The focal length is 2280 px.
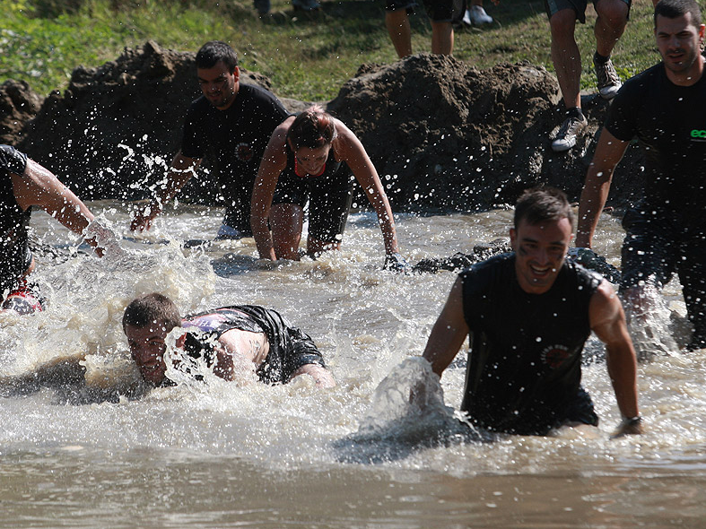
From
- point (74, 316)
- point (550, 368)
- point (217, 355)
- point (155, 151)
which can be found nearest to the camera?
point (550, 368)

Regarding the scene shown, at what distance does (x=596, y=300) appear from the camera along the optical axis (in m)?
8.29

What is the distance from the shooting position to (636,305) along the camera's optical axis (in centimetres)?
1071

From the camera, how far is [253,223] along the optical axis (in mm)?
15533

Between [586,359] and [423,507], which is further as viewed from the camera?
[586,359]

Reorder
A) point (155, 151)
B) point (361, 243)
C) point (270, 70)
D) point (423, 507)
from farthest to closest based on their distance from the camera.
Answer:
point (270, 70), point (155, 151), point (361, 243), point (423, 507)

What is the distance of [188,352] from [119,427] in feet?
2.57

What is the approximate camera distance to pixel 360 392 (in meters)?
10.5

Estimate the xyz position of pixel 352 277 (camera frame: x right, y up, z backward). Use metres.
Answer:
(-0.01, -0.09, -15.05)

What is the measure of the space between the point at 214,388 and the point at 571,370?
2.08 meters

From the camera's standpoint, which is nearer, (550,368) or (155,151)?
(550,368)

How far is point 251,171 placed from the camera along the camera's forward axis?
16.7 meters

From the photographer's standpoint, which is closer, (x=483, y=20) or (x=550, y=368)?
(x=550, y=368)

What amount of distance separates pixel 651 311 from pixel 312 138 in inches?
174

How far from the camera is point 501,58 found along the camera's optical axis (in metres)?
23.4

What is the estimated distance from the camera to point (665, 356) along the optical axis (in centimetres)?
1102

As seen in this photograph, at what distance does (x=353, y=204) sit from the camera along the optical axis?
1942cm

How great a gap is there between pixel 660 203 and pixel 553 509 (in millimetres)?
4311

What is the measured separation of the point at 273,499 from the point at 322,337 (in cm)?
541

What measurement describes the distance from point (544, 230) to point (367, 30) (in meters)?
19.3

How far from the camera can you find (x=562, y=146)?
1770cm

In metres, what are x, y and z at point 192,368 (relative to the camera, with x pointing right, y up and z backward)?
(-0.72, -0.47, -10.24)

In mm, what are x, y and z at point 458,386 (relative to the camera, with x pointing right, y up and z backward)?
(478, -552, -10265)
